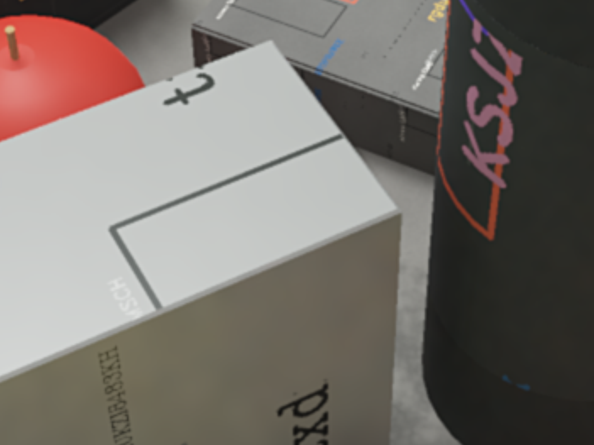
[request] Guess how far the spot at pixel (65, 10) is from the lens.
[reply] I'd say 524 mm.
[request] Guess how far the spot at pixel (281, 129) is from the lens.
[reply] I'd say 369 mm.
[request] Guess how far the spot at pixel (266, 405) is from the lens.
[reply] I'd say 381 mm.
